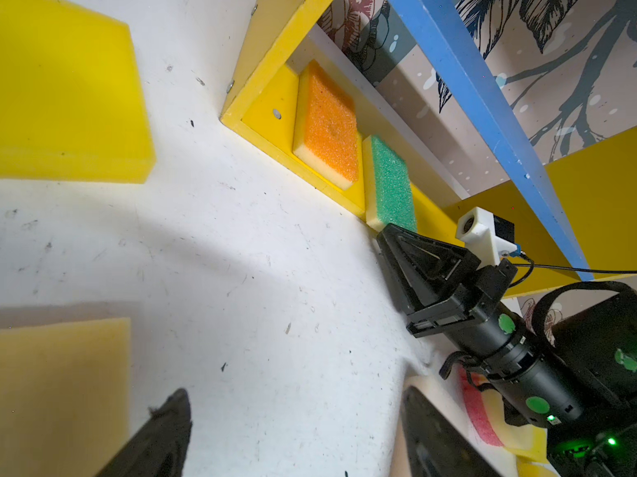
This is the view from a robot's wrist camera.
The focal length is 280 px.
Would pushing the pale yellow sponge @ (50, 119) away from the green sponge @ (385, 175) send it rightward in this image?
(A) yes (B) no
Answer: B
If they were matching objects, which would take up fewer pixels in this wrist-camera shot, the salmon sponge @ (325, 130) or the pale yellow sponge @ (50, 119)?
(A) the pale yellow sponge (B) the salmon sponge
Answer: B
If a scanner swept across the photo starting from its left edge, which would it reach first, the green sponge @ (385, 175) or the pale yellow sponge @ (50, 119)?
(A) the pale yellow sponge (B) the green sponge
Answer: A
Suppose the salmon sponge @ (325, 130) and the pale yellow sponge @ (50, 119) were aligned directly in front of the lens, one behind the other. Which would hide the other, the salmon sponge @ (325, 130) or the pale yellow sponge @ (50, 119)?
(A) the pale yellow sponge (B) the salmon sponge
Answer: A
